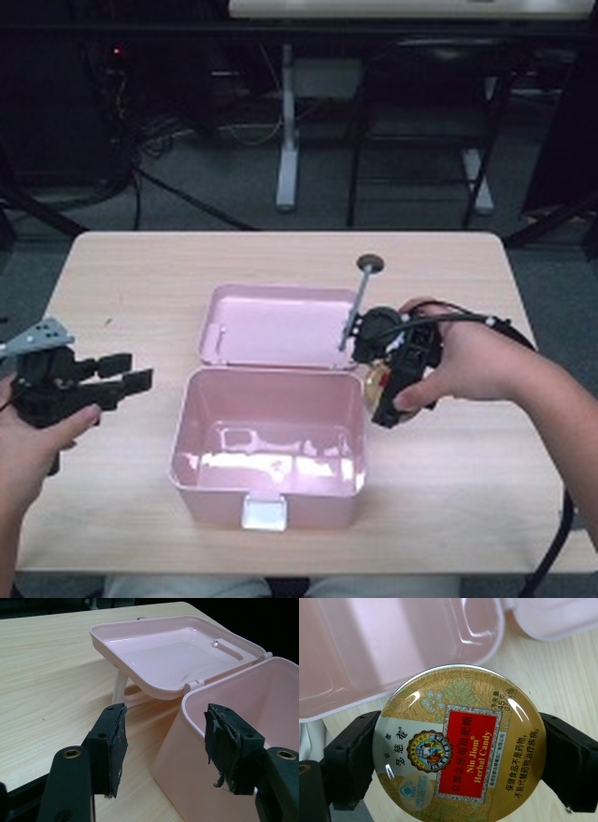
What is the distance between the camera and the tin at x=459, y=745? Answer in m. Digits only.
0.069
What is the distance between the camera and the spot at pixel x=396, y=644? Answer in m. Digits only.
0.237
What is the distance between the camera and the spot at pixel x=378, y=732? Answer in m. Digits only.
0.070
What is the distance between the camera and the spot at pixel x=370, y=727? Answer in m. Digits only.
0.075
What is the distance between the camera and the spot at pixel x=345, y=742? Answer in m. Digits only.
0.063
